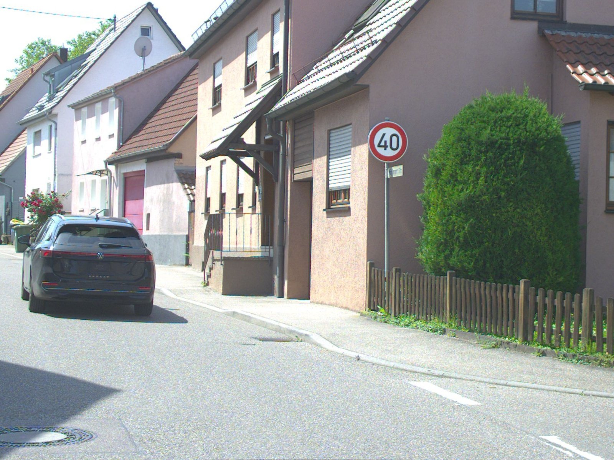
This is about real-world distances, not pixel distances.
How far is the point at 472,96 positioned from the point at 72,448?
1261cm

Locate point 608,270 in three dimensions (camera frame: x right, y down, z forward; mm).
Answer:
(4358, 584, 19047)

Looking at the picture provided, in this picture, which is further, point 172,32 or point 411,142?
point 172,32

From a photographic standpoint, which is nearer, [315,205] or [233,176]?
[315,205]

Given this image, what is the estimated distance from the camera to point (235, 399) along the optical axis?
36.8 feet

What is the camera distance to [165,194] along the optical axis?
42081 millimetres

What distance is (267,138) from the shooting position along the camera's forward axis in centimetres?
2724

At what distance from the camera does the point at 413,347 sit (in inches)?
622

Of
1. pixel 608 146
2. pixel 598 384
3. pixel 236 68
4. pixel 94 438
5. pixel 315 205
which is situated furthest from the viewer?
pixel 236 68

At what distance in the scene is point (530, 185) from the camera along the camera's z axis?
1732 centimetres

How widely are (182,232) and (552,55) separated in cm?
2150

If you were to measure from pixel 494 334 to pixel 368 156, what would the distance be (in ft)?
16.2

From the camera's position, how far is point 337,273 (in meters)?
21.7

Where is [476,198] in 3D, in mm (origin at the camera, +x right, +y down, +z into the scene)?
(2248, -414, 17479)

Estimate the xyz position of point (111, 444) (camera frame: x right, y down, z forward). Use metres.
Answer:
(-1.30, 1.41, 8.70)

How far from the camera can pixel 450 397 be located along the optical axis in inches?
475

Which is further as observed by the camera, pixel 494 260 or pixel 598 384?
pixel 494 260

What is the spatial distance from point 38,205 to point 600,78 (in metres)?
39.3

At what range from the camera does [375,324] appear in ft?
60.8

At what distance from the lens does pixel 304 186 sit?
24.4 meters

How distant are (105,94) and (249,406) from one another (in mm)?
39348

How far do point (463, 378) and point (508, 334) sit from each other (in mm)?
2453

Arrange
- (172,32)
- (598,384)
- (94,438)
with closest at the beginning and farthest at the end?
(94,438)
(598,384)
(172,32)
